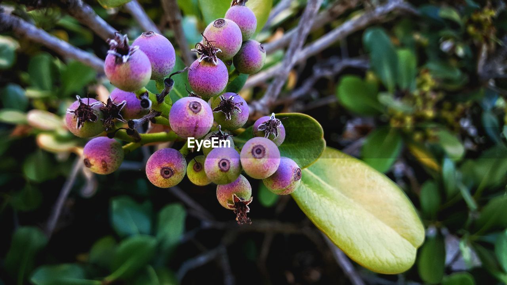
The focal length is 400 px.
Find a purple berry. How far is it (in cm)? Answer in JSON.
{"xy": [126, 65], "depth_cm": 9.1}
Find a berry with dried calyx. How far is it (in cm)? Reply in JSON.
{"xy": [207, 72], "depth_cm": 10.6}
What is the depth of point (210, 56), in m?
0.107
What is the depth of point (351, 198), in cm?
13.6
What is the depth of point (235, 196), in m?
0.105
